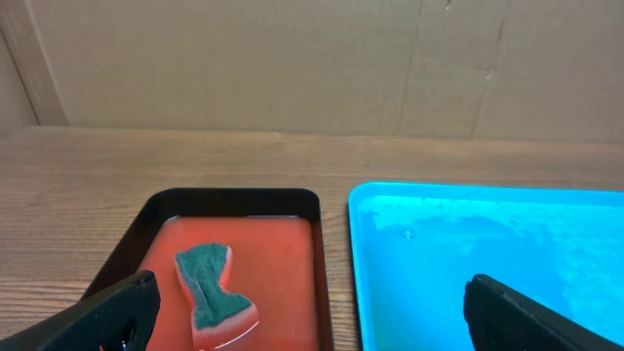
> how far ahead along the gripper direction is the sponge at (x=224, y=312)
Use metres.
0.099
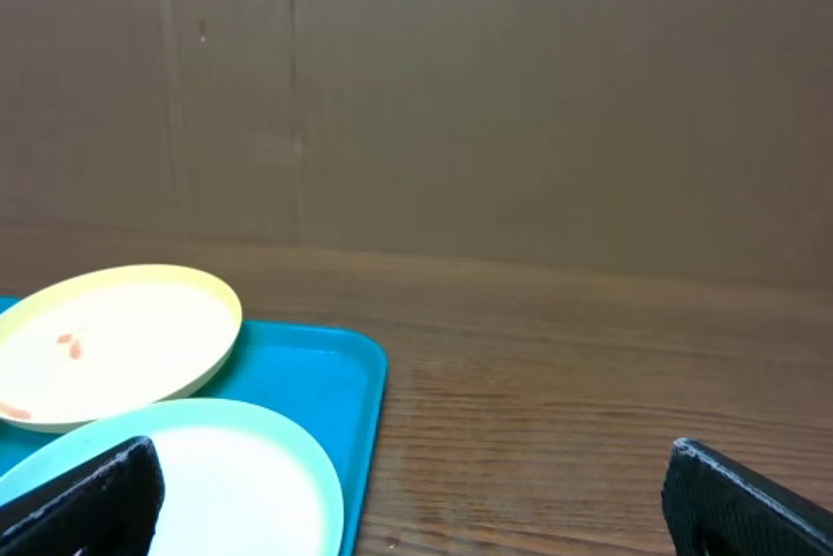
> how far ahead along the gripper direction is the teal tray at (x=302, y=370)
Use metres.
0.271
